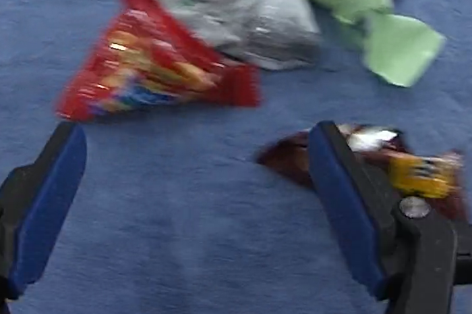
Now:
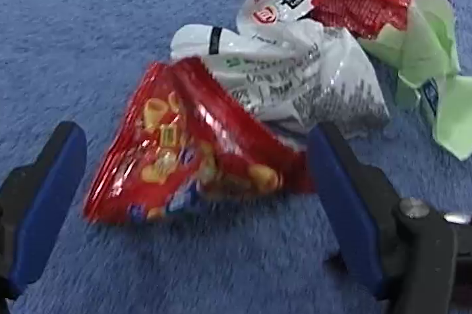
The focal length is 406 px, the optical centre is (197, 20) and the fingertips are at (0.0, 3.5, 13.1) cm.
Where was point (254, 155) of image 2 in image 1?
[195, 65]
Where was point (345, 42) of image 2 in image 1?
out of view
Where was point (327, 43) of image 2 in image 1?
out of view
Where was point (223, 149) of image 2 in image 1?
[168, 57]
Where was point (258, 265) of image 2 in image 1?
[200, 160]
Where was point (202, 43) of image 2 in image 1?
out of view
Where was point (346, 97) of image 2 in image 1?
[282, 28]
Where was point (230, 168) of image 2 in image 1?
[174, 72]
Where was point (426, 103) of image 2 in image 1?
[364, 39]
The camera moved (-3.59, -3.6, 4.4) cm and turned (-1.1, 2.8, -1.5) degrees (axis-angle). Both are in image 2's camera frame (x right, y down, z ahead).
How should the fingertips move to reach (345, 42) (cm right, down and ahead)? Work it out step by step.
In image 1: out of view, so can't triangulate
Depth ≈ 18.8 cm
Right of the camera ≈ 7.2 cm
Down from the camera ≈ 1.1 cm
Offset = (right, down, depth) - fingertips = (7.2, 1.1, 18.8) - (0.0, 3.5, 13.1) = (7.2, -2.4, 5.7) cm
Would closing now pinch that exact spot? no
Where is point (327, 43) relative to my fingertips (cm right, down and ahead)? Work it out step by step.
In image 1: out of view, so can't triangulate
Depth ≈ 18.7 cm
Right of the camera ≈ 6.3 cm
Down from the camera ≈ 1.1 cm
Offset = (right, down, depth) - fingertips = (6.3, 1.1, 18.7) - (0.0, 3.5, 13.1) = (6.3, -2.4, 5.6) cm
Would closing now pinch that exact spot? no
